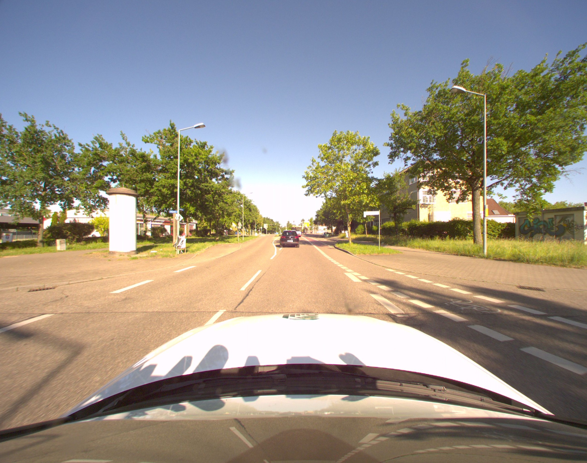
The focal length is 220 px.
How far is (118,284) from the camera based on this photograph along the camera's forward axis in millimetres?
6798

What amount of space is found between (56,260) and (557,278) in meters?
21.7

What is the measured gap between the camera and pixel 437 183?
17012 millimetres

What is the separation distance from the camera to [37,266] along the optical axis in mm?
10000

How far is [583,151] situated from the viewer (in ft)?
45.4

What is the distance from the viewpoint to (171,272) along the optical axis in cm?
872

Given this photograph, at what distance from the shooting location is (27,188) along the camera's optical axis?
14699 mm

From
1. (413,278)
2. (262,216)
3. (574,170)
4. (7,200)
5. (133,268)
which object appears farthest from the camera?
(262,216)

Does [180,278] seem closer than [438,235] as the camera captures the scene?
Yes

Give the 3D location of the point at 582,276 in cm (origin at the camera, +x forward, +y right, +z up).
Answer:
(693, 899, -145)

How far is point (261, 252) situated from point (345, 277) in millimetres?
10065

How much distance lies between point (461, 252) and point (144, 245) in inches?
994

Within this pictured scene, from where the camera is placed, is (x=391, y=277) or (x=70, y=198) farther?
(x=70, y=198)

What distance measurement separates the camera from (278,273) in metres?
8.03

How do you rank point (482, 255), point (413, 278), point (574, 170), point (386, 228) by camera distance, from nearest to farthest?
point (413, 278), point (482, 255), point (574, 170), point (386, 228)

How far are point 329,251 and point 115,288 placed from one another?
12.9 metres

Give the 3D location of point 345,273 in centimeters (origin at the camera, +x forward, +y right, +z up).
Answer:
(815, 179, -158)

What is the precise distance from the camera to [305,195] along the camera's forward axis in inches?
813

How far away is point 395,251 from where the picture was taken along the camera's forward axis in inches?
576

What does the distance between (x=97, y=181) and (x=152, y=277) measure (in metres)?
19.6

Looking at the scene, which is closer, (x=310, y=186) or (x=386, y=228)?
(x=310, y=186)

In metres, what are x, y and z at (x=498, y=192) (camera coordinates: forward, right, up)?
(15.03, 13.75, 2.56)

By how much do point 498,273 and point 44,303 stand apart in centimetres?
1322
